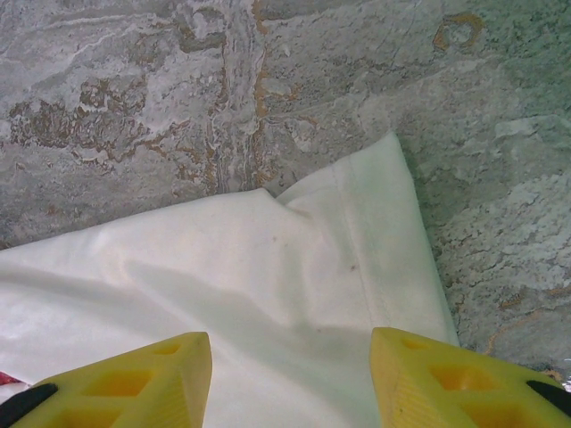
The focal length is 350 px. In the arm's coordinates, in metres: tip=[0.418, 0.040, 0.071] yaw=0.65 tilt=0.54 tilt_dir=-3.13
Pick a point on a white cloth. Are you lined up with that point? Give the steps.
White cloth: pixel (288, 278)
Where the gripper would land: (338, 294)
Offset right in the picture ≈ -0.022 m
Offset up in the picture ≈ 0.003 m
Picture right, in the arm's axes = (cos(yaw), sin(yaw)) = (cos(0.65), sin(0.65)) = (0.796, 0.605)
Picture up, in the arm's axes = (-sin(yaw), cos(yaw)) = (-0.605, 0.796)
Move = offset right × picture right + offset up × picture up = -0.022 × (0.796, 0.605) + 0.003 × (-0.605, 0.796) = (-0.019, -0.011) m
Goal = tip + move = (0.418, 0.040) + (-0.019, -0.011) = (0.399, 0.029) m
Distance to move = √((-0.019)² + (-0.011)²) = 0.022 m
Lined up (within 0.02 m)? 0.022 ≥ 0.02, so no
